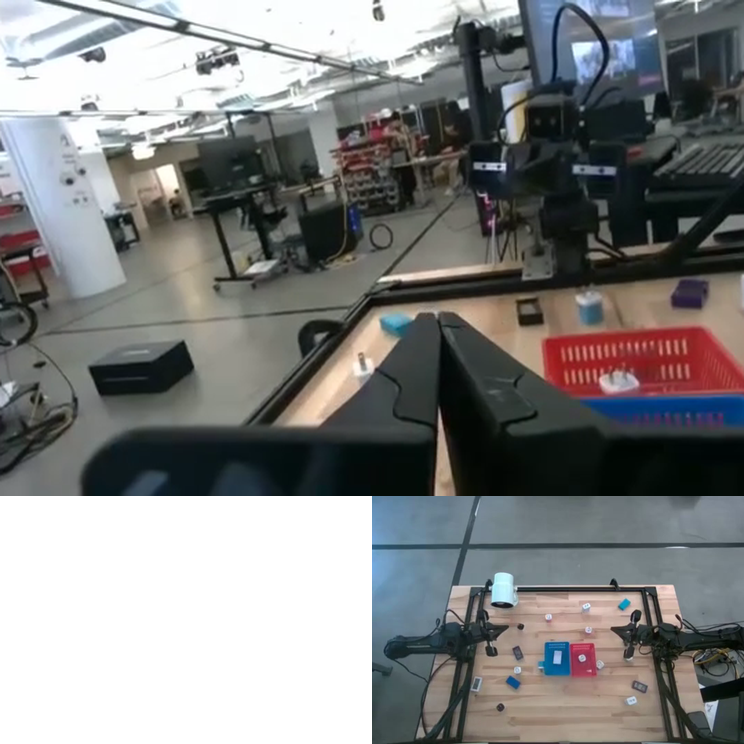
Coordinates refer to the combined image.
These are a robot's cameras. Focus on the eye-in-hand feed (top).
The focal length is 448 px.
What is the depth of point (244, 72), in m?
5.025
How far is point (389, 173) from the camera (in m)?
5.185
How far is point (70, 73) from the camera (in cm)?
468.9
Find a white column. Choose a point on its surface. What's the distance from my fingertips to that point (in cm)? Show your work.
Where the fingertips would meet: pixel (437, 329), depth ≈ 11.0 cm
White column: pixel (69, 207), depth ≈ 462.6 cm
Forward = object depth - fingertip depth = 462.6 - 11.0 = 451.6 cm
Right of the fingertips ≈ -343.6 cm
Down from the fingertips ≈ -48.8 cm
Straight-line distance = sqrt(forward^2 + right^2 + down^2) = sqrt(451.6^2 + (-343.6)^2 + (-48.8)^2) = 569.5 cm
